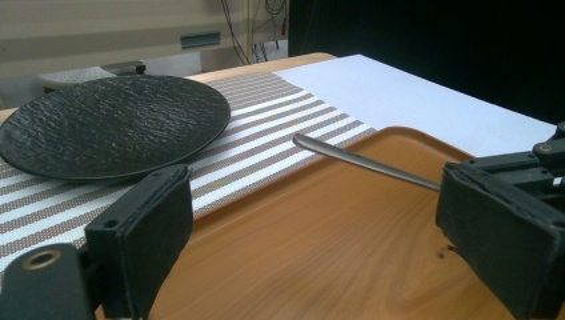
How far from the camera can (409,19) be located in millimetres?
1072

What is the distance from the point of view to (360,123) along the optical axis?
1.197 ft

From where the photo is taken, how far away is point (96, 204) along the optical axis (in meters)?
0.223

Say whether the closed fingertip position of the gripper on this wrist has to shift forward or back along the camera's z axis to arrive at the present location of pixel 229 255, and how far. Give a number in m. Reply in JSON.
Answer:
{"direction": "forward", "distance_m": 0.080}

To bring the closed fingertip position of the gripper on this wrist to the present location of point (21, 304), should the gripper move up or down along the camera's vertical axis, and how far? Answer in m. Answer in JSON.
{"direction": "down", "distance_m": 0.016}

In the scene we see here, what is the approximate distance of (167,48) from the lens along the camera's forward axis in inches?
53.66

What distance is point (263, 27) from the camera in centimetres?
160.9

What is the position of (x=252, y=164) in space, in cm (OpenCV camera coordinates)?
(-3.0, 0.5, 27.9)

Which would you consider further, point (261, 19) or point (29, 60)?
point (261, 19)

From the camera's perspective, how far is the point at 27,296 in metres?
0.048

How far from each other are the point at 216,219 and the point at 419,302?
145 millimetres

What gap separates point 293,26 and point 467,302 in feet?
4.801

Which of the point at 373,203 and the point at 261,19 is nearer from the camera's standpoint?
the point at 373,203

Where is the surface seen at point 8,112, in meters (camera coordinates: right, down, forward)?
(-0.343, -0.059, 0.359)

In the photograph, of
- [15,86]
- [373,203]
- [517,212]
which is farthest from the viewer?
[15,86]

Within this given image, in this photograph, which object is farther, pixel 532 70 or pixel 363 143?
pixel 532 70

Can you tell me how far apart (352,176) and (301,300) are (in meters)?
0.133

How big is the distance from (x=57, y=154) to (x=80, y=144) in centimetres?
2.3

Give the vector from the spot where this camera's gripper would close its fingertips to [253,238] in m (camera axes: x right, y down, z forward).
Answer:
(-0.031, 0.048, 0.093)

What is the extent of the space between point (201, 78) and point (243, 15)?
3.890 feet

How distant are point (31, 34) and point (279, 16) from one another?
1.133m

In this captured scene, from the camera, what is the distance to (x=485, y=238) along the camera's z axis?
7.4 cm

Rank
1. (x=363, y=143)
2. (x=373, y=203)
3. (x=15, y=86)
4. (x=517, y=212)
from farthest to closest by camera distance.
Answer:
1. (x=15, y=86)
2. (x=363, y=143)
3. (x=373, y=203)
4. (x=517, y=212)

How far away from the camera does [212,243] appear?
0.658 feet

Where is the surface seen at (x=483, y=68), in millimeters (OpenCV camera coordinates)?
(611, -279, 877)

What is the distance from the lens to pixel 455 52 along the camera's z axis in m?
0.944

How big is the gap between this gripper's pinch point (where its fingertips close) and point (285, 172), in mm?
160
